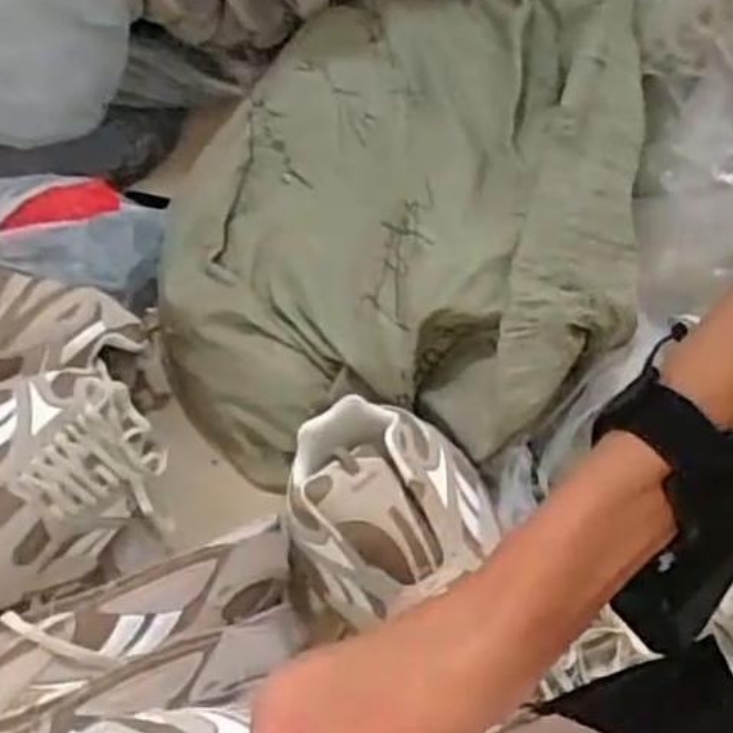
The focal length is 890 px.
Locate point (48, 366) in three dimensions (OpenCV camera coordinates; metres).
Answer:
(-0.277, -0.001, 0.831)

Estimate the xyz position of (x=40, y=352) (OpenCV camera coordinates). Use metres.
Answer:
(-0.281, -0.013, 0.823)

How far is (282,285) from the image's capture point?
86.8 centimetres

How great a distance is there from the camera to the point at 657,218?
0.79 metres

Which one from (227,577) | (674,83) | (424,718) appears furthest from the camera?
(674,83)

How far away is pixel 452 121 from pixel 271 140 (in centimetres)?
19.4

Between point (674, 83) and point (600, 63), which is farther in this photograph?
point (674, 83)

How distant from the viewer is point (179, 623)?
66.1 centimetres

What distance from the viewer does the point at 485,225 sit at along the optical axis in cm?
81.2

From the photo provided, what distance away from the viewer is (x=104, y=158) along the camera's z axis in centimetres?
111.5

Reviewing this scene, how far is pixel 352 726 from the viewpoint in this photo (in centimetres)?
25.1

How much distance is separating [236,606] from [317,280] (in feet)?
1.05

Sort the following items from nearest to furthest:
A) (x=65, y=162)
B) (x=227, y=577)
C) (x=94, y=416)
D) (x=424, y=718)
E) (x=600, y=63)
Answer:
(x=424, y=718) < (x=227, y=577) < (x=94, y=416) < (x=600, y=63) < (x=65, y=162)

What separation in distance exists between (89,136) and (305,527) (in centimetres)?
60.6

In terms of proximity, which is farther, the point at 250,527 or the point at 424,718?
the point at 250,527

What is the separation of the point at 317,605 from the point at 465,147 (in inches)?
20.44

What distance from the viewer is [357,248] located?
877 mm

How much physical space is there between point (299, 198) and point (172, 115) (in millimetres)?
301

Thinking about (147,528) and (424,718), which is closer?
(424,718)

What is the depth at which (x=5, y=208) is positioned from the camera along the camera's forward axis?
98.3cm

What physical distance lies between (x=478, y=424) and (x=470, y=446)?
22 mm

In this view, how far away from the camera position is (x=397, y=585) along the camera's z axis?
0.68m

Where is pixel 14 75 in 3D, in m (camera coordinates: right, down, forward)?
(-0.354, -0.297, 0.956)
